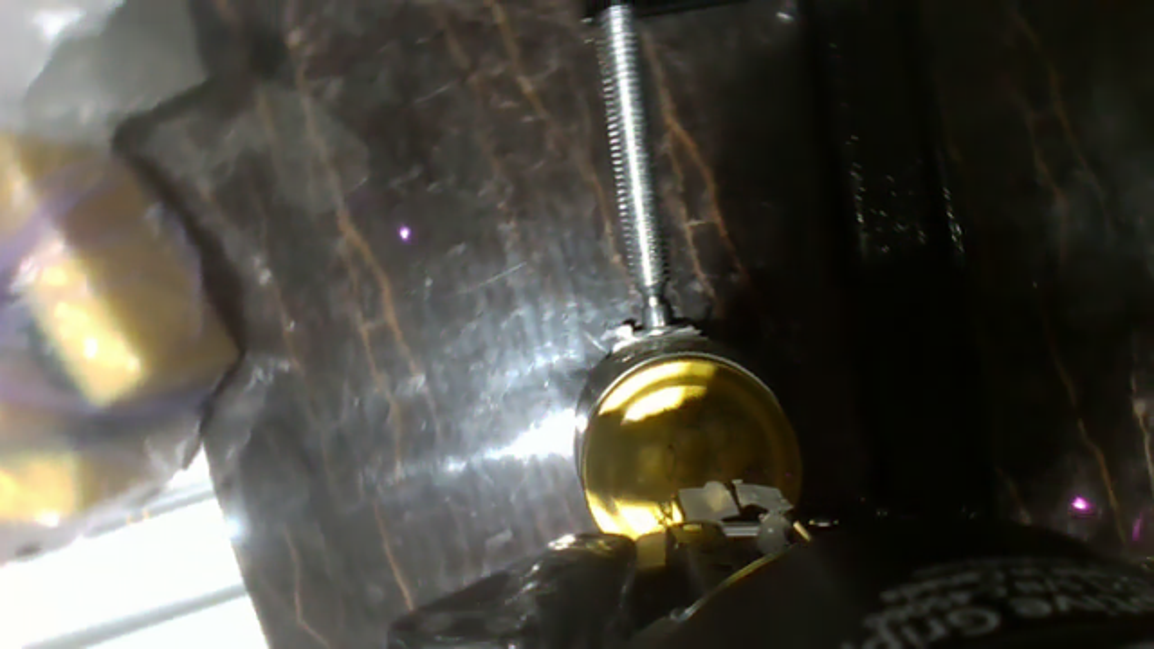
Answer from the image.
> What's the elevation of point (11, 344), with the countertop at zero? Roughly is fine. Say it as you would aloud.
Nine centimetres
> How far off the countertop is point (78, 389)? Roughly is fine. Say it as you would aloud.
Eight centimetres
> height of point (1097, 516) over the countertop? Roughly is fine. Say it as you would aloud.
Zero centimetres
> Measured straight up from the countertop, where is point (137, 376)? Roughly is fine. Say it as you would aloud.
Seven centimetres
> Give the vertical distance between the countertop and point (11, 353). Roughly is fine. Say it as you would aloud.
Nine centimetres
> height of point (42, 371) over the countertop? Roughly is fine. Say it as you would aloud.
Eight centimetres
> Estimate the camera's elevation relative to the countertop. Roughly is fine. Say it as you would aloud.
Thirty-five centimetres
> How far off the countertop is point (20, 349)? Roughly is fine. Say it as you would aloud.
Eight centimetres
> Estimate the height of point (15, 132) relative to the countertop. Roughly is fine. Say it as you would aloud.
Seven centimetres
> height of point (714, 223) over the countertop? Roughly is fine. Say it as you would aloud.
Zero centimetres
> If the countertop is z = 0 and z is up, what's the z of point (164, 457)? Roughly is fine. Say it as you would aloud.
Two centimetres
